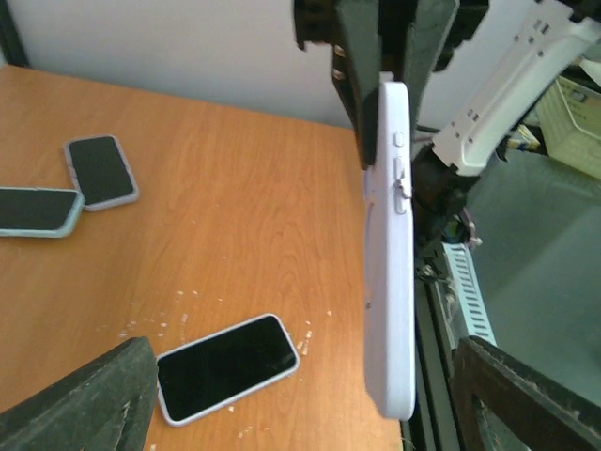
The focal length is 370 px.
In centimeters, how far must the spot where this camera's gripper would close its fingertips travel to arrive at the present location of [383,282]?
6.3

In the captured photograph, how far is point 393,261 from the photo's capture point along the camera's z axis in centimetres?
14.4

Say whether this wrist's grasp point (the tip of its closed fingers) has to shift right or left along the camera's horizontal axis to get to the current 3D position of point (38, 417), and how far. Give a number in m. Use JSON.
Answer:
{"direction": "left", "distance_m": 0.042}

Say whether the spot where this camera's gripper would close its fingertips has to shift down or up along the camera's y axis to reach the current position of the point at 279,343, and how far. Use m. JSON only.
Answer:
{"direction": "down", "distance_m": 0.101}

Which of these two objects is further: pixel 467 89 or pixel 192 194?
pixel 467 89

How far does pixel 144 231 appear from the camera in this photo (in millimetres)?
503

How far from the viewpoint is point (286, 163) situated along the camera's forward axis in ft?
2.133

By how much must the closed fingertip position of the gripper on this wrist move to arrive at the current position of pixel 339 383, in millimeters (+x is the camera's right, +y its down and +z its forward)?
(47, 146, 326)

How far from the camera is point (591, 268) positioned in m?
0.625

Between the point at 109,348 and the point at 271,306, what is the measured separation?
18.9cm

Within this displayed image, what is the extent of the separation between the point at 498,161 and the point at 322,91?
40.5 cm

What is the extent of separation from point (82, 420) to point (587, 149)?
3.227 feet

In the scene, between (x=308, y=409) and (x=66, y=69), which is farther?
(x=66, y=69)

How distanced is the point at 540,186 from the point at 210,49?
2.360ft

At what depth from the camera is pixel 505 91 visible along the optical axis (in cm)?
40.3

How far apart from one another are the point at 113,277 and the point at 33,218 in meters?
0.130

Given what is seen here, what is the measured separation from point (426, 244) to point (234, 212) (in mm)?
296

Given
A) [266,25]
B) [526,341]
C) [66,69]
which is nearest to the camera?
[526,341]

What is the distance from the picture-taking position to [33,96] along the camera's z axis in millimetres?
639

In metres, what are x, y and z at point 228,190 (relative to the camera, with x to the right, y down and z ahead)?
(-0.109, -0.058, 0.584)

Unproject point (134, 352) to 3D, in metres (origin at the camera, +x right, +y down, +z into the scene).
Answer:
(-0.038, 0.030, 0.086)

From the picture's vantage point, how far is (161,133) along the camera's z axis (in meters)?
0.638

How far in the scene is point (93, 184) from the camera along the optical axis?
0.523 meters

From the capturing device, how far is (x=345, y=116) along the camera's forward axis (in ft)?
2.623

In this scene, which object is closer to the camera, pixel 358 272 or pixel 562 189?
pixel 358 272

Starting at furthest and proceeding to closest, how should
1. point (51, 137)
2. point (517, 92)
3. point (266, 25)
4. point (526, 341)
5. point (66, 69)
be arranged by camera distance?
point (66, 69), point (266, 25), point (51, 137), point (526, 341), point (517, 92)

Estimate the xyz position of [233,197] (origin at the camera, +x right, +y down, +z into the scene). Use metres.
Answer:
(-0.100, -0.045, 0.575)
